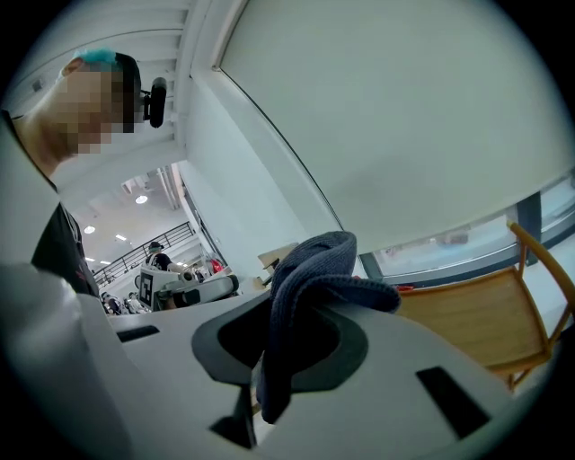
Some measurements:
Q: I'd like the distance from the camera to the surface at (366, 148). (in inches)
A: Maybe 18.3 inches.
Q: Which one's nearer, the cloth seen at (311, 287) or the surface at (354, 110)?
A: The cloth seen at (311, 287), I think.
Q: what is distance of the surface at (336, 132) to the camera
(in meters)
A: Close to 0.517 meters.
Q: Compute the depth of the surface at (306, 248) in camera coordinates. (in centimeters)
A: Depth: 10.2 centimeters.
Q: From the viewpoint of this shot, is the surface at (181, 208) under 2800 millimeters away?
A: No
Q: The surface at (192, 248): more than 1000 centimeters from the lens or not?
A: No
